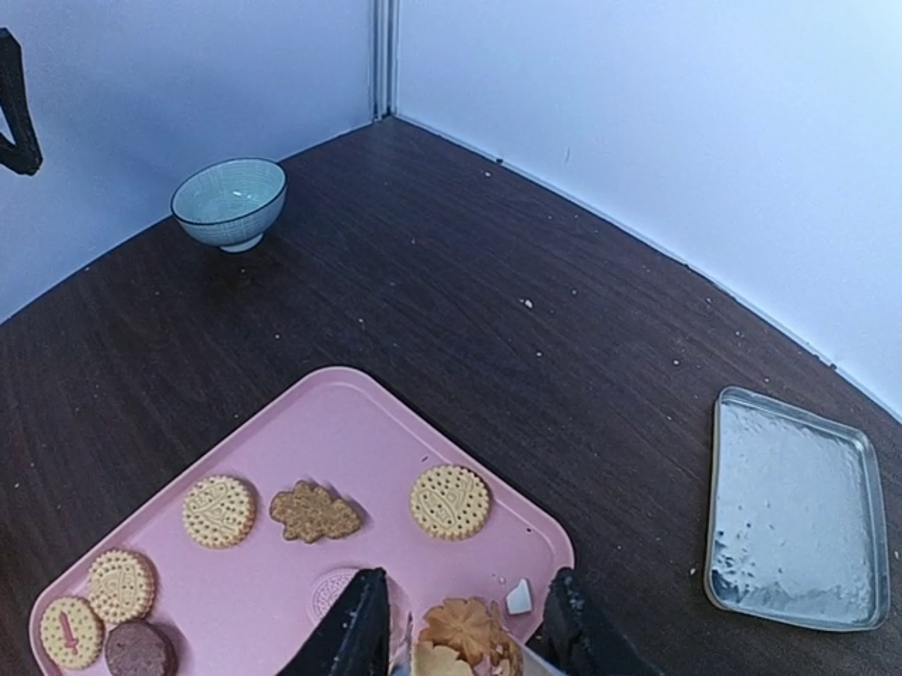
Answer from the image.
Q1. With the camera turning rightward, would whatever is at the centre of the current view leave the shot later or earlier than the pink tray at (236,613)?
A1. Later

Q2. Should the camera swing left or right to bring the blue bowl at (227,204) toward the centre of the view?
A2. Left

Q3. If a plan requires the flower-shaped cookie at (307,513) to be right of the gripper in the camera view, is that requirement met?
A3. No

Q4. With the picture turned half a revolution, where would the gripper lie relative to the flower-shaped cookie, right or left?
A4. Left

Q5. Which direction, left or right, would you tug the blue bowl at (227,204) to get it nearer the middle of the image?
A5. Right

